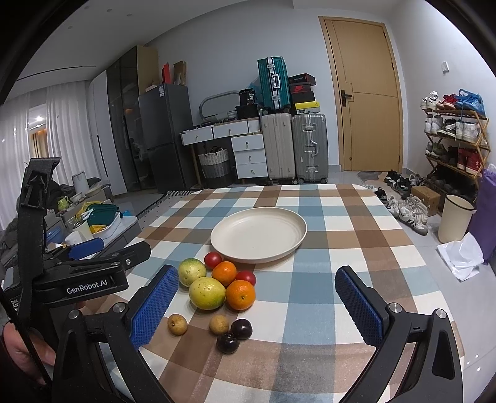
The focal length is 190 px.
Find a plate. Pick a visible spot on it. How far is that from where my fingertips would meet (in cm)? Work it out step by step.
Where the fingertips would meet: at (258, 267), depth ≈ 12.9 cm
Plate: at (260, 234), depth ≈ 41.1 cm
Ahead = object depth - fingertip depth = 41.1 - 12.9 = 28.2 cm
Right of the fingertips ≈ 0.6 cm
Down from the fingertips ≈ 0.5 cm
Straight-line distance = √(ahead² + right² + down²) = √(28.2² + 0.6² + 0.5²) = 28.2 cm
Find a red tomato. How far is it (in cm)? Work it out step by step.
Location: (247, 276)
Edge pixels: (237, 273), (256, 280)
Size in the image = √((256 - 237)² + (280 - 273)²) = 20 px
Real size ≈ 3.0 cm
Distance from the camera = focal length × real size / size in the image = 190 × 3.0 / 20 = 28.5 cm
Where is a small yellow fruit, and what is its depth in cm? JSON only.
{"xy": [176, 322], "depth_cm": 20.1}
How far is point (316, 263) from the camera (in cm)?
31.1
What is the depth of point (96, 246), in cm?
18.8
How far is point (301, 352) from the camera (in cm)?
17.4
